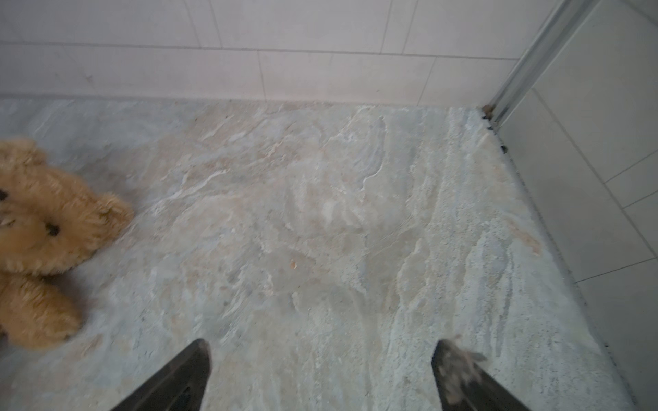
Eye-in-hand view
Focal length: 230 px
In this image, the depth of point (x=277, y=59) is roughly 40.8 centimetres.
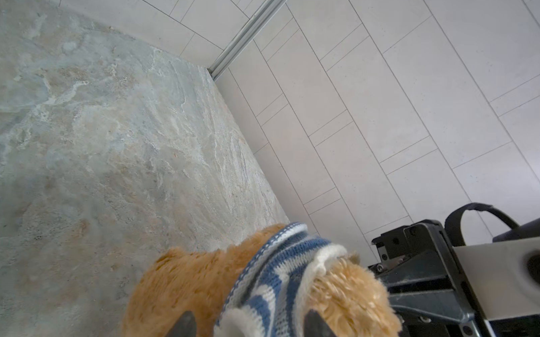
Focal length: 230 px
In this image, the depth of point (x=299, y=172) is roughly 78.1 centimetres.
